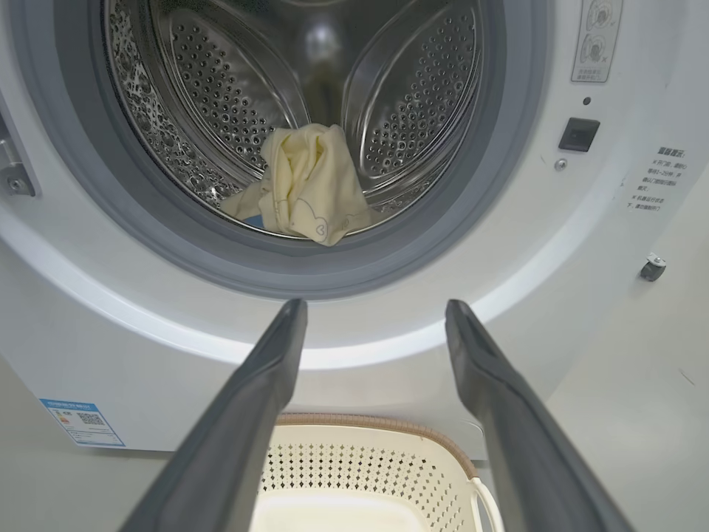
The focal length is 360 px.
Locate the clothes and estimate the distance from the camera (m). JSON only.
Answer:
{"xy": [305, 185], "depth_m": 0.378}

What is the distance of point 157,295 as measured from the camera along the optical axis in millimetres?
331

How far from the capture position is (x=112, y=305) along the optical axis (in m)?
0.325

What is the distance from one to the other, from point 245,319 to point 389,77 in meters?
0.438

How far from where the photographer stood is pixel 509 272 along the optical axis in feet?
1.020

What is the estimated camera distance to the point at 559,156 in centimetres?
25.0

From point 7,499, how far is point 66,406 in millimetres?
190

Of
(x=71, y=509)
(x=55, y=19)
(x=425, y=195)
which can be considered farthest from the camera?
(x=71, y=509)

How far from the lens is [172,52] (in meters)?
0.517

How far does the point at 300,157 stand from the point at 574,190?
267mm

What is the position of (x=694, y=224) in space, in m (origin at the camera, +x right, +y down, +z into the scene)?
(1.206, -0.147, 1.177)

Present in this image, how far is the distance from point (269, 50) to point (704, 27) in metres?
0.507

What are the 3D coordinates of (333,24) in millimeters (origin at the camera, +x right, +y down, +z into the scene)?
(-29, -346, 507)

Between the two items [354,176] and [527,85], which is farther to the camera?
[354,176]

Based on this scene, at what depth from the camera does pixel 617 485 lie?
512 millimetres

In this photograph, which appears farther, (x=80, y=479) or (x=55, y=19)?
(x=80, y=479)

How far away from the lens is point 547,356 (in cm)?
36.8

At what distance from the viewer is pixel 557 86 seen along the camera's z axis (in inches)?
8.72
